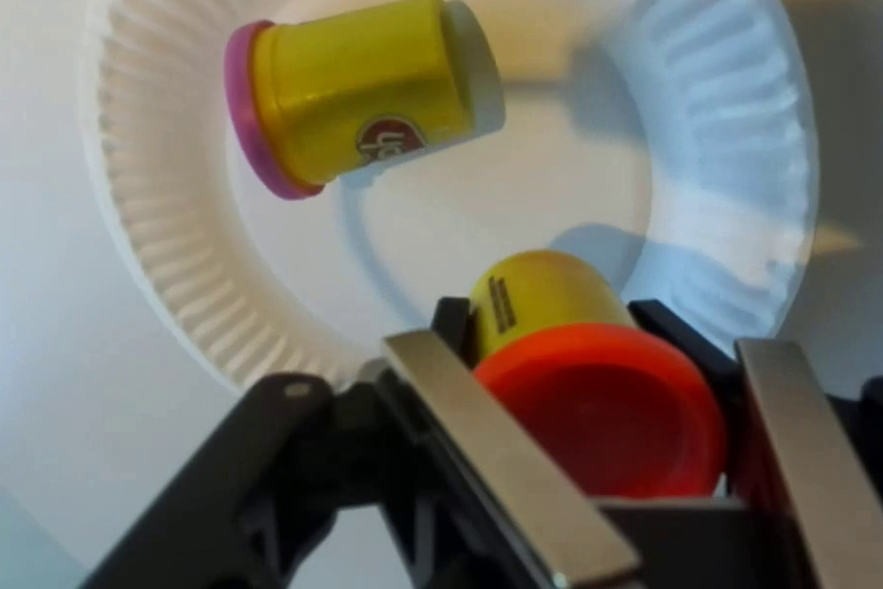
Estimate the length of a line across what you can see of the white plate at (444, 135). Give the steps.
True span ≈ 21.6 cm
Opposite edges: (85, 135), (815, 135)
Span in pixels = 815 - 85 = 730 px
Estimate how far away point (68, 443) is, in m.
0.36
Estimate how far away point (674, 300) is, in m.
0.21
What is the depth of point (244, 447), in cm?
9.8
